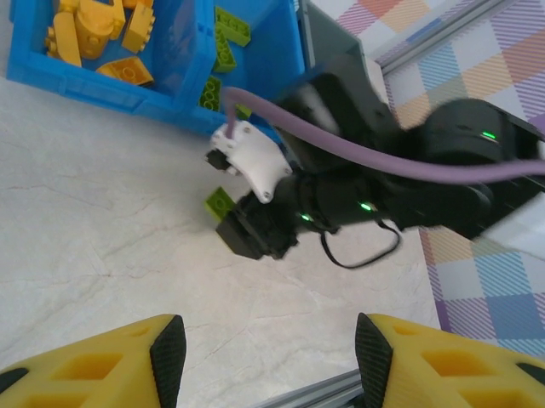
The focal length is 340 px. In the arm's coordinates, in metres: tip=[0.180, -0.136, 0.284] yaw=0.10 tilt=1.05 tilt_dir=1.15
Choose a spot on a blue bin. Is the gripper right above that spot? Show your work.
Blue bin: pixel (179, 55)
Going straight down, the gripper lands at: (59, 342)
Offset right in the image ≈ 0.037 m
Offset up in the image ≈ 0.284 m
Image right, in the arm's axes = (cos(yaw), sin(yaw)) = (cos(0.10), sin(0.10)) = (0.995, 0.100)
Image up, in the arm's axes = (-sin(yaw), cos(yaw)) = (-0.100, 0.995)
Move = offset right × image right + offset up × image up = 0.037 × (0.995, 0.100) + 0.284 × (-0.100, 0.995) = (0.008, 0.286) m
Goal = tip + move = (0.180, -0.136) + (0.008, 0.286) = (0.188, 0.150) m
Distance to move = √(0.008² + 0.286²) = 0.286 m
Lined up (within 0.02 m)? 0.286 ≥ 0.02, so no
